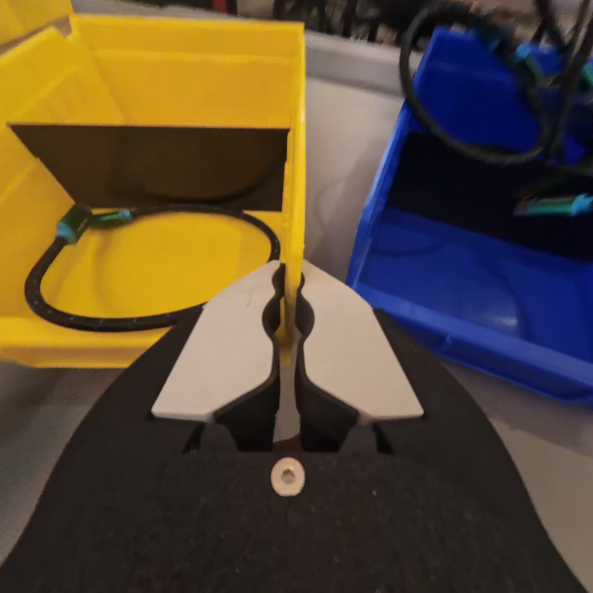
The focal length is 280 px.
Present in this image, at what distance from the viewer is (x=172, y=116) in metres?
0.303

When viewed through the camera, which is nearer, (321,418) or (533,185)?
(321,418)

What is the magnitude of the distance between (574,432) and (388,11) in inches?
64.27

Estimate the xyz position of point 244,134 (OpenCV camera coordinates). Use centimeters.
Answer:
(-3.8, -11.8, 19.7)

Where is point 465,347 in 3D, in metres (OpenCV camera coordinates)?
(0.097, 0.029, 0.164)

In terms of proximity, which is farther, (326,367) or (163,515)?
(326,367)

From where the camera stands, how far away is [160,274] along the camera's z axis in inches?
8.36

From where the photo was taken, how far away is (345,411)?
2.62 inches

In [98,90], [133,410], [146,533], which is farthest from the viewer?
[98,90]

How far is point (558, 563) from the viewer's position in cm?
4.6

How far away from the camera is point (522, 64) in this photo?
8.88 inches

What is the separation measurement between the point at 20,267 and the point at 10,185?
0.057 meters

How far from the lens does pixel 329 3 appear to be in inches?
93.84

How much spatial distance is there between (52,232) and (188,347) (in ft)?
0.727

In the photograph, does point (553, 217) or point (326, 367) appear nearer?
point (326, 367)

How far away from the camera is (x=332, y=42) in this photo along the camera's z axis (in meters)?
0.494

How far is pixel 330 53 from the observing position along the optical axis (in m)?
0.467

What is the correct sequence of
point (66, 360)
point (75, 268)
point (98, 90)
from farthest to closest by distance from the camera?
point (98, 90)
point (75, 268)
point (66, 360)

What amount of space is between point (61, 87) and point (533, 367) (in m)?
0.396

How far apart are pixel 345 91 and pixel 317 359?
1.512ft

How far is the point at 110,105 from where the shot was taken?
0.916 ft

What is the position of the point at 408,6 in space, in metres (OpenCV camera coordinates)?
(0.454, -1.181, 1.093)
